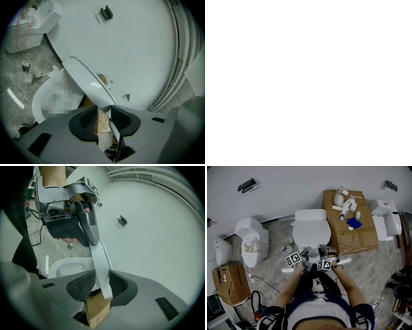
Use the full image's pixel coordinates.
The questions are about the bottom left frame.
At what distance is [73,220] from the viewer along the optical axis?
10.5cm

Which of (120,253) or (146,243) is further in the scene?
(120,253)

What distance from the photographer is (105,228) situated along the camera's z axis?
105.3cm

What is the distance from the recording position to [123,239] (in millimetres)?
776

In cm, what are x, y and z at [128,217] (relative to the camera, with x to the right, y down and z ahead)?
(48.6, -55.6, 74.2)

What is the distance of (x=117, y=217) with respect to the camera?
0.881 meters

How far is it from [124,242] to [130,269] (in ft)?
1.436

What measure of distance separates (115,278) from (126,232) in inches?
33.01

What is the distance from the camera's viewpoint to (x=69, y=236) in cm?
10.5

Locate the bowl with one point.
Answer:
(68, 268)

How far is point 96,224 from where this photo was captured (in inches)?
4.22

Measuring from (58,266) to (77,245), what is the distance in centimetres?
89.4

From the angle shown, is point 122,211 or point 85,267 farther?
point 122,211

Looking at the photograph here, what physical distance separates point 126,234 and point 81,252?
102.0 centimetres

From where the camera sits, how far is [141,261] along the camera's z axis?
564 millimetres

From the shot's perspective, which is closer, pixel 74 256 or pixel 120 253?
pixel 120 253

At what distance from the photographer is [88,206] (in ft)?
0.293

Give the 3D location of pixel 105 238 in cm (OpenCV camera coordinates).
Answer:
(7.1, -18.6, 101.4)
